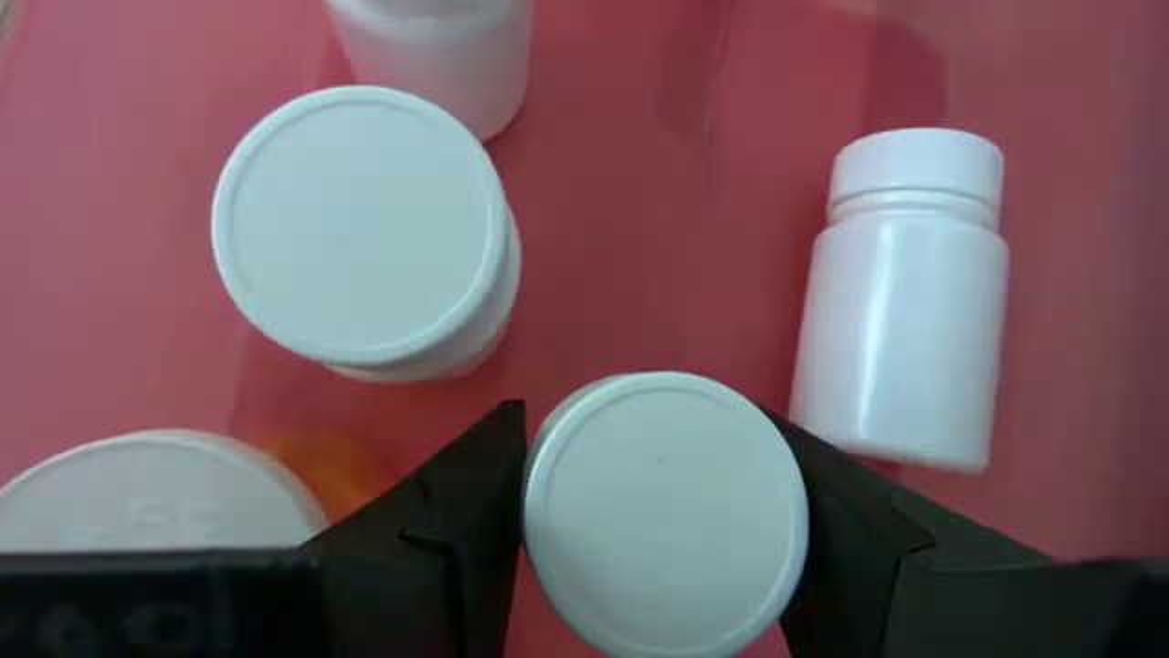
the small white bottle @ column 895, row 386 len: 3 inches
